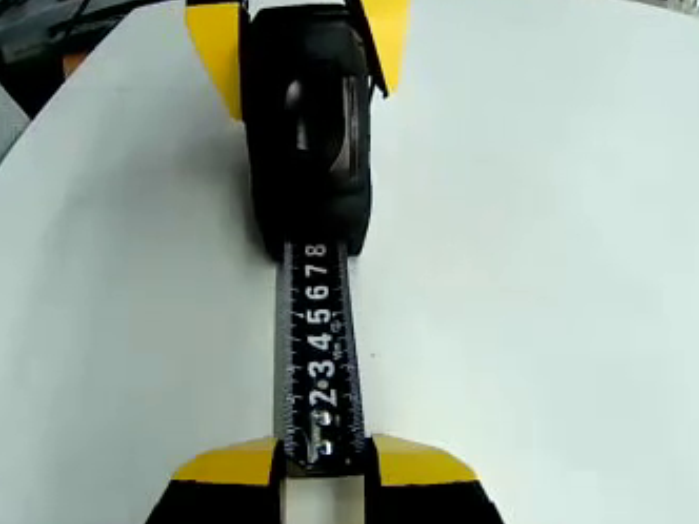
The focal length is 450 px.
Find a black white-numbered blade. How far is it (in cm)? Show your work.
Pixel: (323, 392)
Endpoints: (281, 361), (355, 358)
Size in pixels = √((355 - 281)² + (361 - 358)²) = 74 px
Real size ≈ 2.2 cm
Distance = focal length · real size / size in pixels = 450 · 2.2 / 74 = 13.4 cm
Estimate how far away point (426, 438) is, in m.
0.126
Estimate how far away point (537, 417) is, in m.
0.125
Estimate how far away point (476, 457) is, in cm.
11.9
